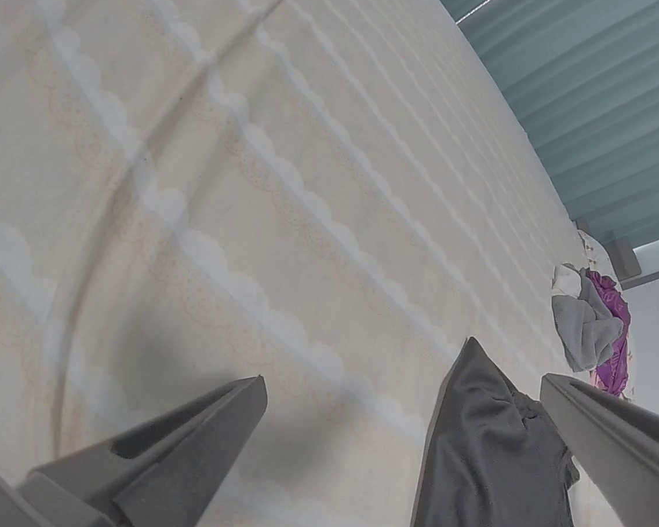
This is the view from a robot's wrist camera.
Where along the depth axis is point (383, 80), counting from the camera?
315mm
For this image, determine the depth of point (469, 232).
329mm
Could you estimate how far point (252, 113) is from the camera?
187mm
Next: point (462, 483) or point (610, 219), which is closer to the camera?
point (462, 483)
